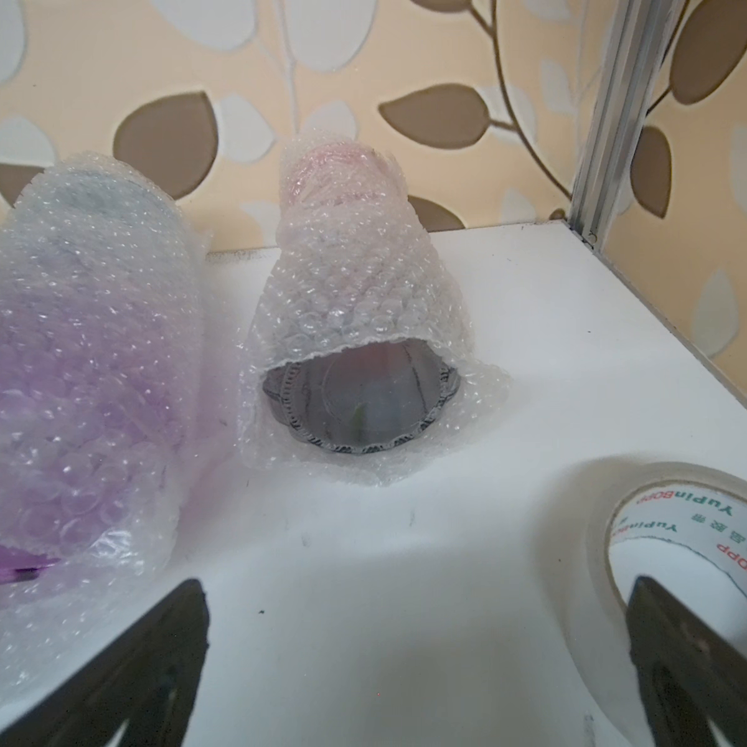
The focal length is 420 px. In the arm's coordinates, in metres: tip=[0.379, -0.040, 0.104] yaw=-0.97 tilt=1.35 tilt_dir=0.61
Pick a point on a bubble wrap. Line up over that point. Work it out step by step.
Bubble wrap: pixel (361, 286)
Spot straight below the gripper: (412, 724)
Error right in the picture: about -0.020 m
Error up in the picture: about 0.118 m
Picture right, in the arm's axes = (cos(yaw), sin(yaw)) = (cos(-0.97), sin(-0.97)) = (0.565, -0.825)
Picture up, in the arm's axes = (-sin(yaw), cos(yaw)) = (0.825, 0.565)
Move = error right * picture right + error up * picture up = -0.020 * (0.565, -0.825) + 0.118 * (0.825, 0.565) = (0.086, 0.083) m
New position = tip + move = (0.379, -0.040) + (0.086, 0.083) = (0.465, 0.043) m
Length of the move = sqrt(0.086^2 + 0.083^2) = 0.120 m
Lined up before moving (within 0.02 m)? 0.120 >= 0.02, so no
